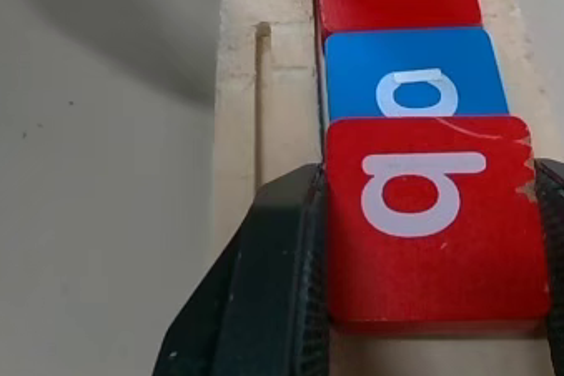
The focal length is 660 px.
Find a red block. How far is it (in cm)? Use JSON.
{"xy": [435, 248], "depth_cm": 8.6}
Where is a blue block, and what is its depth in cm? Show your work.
Position in the image: (438, 70)
Opposite edges: (327, 78), (498, 70)
Size in the image = √((498 - 327)² + (78 - 70)²) = 171 px
Actual size ≈ 3.0 cm
Depth = focal length × actual size / size in the image = 660 × 3.0 / 171 = 11.6 cm
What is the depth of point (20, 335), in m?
0.096
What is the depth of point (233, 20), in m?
0.130
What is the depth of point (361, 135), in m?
0.097
